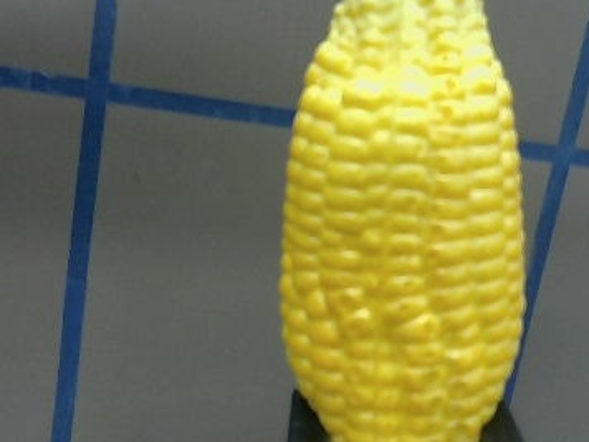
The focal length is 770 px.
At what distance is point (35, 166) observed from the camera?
1.228 feet

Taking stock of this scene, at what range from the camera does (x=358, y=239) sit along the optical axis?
0.418ft

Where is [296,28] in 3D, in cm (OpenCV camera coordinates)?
(0.1, -9.2, 36.3)

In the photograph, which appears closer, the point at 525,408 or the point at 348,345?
the point at 348,345

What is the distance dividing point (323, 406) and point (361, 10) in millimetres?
69

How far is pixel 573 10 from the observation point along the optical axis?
0.370m

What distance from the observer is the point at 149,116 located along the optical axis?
37.1 cm

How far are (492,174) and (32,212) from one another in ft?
0.989

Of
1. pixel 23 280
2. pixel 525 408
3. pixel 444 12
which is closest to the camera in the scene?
pixel 444 12

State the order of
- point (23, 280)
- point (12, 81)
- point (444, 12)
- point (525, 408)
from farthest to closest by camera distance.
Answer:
point (525, 408) → point (23, 280) → point (12, 81) → point (444, 12)

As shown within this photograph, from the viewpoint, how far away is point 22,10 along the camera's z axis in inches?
13.82

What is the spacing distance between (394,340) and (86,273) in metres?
0.291

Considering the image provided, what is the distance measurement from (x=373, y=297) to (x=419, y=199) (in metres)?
0.018

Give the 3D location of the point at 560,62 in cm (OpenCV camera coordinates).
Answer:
(13.5, -8.1, 37.8)

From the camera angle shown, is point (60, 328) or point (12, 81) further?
point (60, 328)

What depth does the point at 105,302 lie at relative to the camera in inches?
15.71

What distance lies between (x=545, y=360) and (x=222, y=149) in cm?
21.6

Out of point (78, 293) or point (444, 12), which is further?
point (78, 293)

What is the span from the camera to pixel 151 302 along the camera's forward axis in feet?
1.315

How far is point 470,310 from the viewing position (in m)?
0.128

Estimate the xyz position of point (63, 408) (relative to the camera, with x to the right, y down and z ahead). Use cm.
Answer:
(-12.0, 9.7, 41.6)

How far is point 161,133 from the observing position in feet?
1.227

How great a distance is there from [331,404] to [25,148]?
0.914 feet
